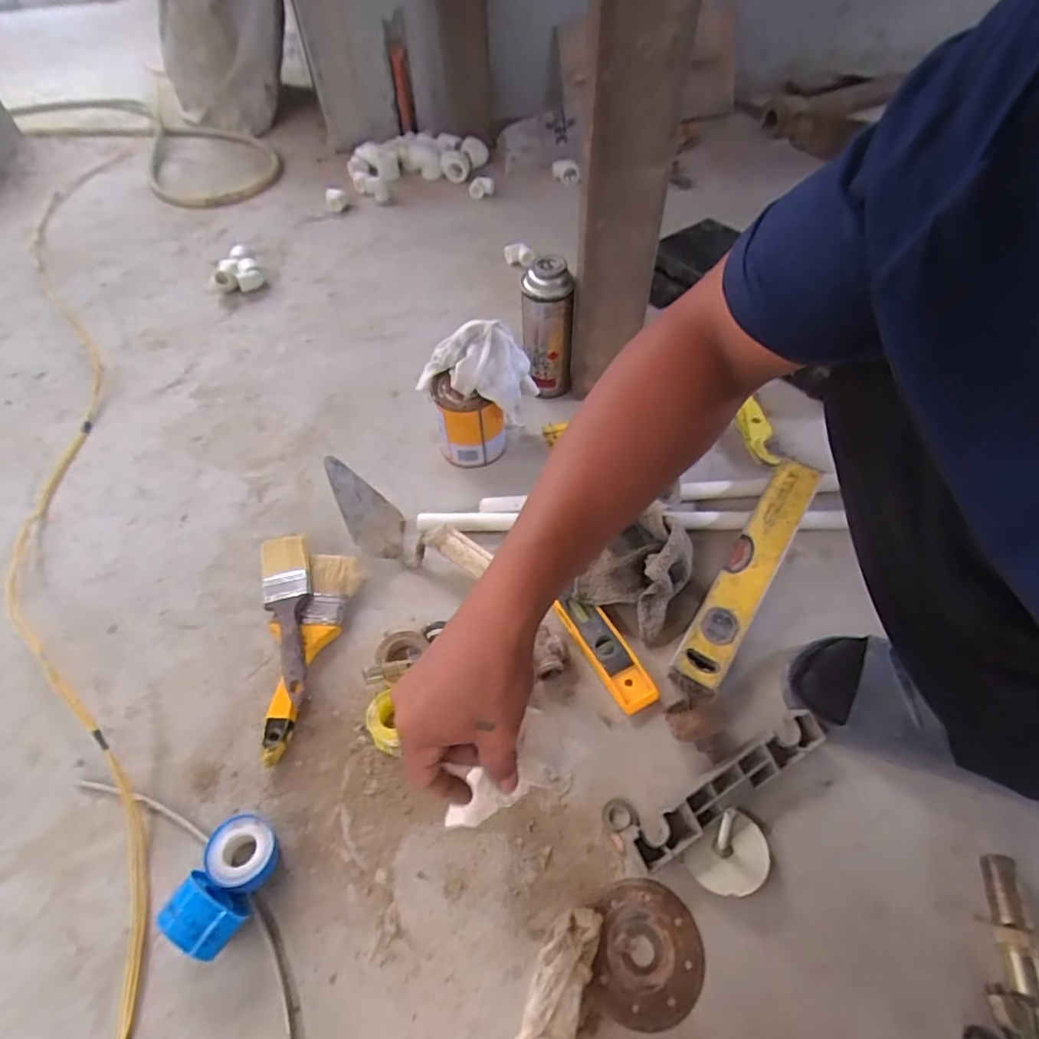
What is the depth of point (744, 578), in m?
0.599
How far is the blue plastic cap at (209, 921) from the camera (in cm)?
44.4
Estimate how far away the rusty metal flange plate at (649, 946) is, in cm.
44.1
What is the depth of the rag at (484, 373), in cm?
67.6
